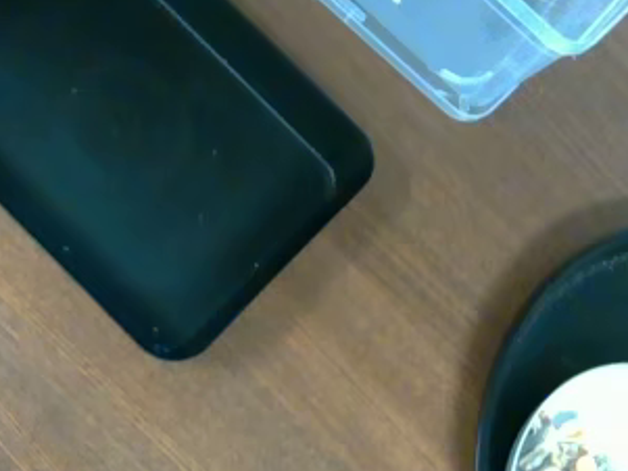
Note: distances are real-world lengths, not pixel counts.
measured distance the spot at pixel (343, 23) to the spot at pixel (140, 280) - 9.1 inches
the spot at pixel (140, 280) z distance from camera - 15.6 inches
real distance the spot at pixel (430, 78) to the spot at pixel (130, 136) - 8.5 inches
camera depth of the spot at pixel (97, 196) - 15.8 inches
